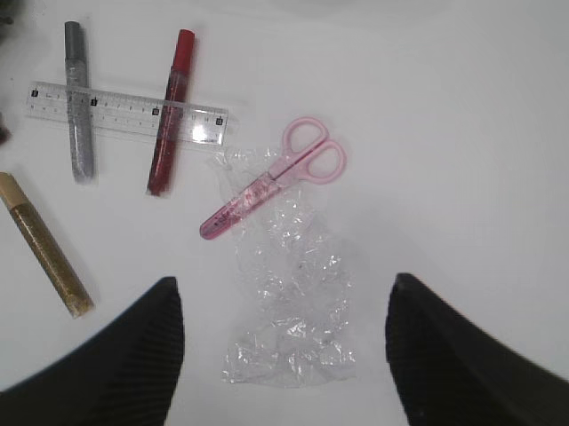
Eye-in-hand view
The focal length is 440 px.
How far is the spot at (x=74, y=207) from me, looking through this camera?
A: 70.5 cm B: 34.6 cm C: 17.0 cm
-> B: 34.6 cm
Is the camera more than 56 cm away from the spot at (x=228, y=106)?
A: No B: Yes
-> A: No
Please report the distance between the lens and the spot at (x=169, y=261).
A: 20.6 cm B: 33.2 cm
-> B: 33.2 cm
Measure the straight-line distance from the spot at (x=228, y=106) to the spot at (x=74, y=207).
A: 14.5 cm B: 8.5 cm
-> A: 14.5 cm
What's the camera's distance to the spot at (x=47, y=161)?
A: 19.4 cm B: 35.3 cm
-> B: 35.3 cm
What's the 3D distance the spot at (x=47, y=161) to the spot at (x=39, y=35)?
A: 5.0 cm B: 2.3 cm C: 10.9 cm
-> C: 10.9 cm
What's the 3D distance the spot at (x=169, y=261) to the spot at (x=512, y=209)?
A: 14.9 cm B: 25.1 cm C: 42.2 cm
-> B: 25.1 cm
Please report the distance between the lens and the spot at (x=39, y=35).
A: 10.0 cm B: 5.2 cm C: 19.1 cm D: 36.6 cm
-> D: 36.6 cm
